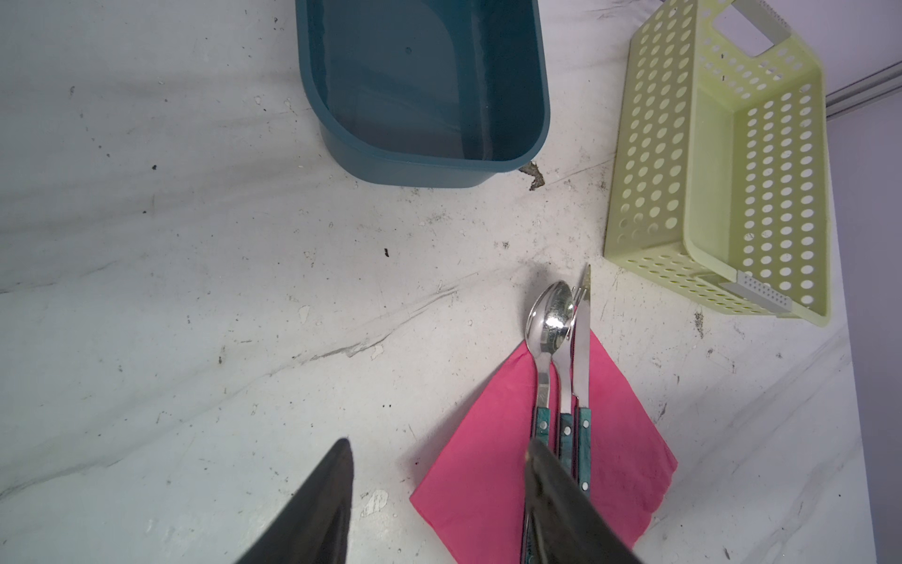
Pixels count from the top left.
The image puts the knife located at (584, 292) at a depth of 30 centimetres.
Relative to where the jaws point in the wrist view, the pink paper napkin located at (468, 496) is 15 centimetres down.
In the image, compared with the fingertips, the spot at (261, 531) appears lower.
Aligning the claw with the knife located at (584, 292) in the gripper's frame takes 14 centimetres right and 6 centimetres down.
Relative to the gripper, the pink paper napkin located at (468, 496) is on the right.
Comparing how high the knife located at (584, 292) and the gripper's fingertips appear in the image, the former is higher.
